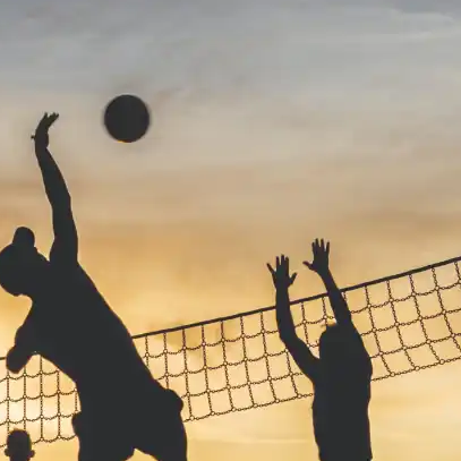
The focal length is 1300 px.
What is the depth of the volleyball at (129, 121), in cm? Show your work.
Edge pixels: (126, 94), (126, 143)
Real span ≈ 30.3 cm
Span in the image = 143 - 94 = 49 px
Depth = focal length × real span / span in the image = 1300 × 30.3 / 49 = 803.9 cm
